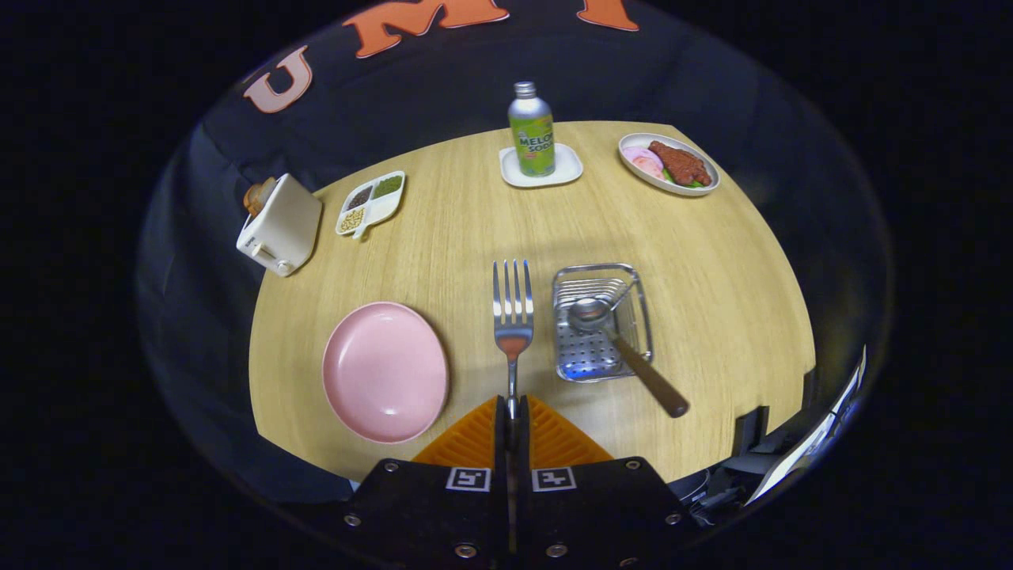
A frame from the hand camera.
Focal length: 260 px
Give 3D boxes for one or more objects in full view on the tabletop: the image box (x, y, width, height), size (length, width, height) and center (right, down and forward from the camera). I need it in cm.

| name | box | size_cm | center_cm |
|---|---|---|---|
| pink plate | [322, 302, 125, 142] | [21.5, 19.7, 2.3] | [-16.9, 12.9, 29.3] |

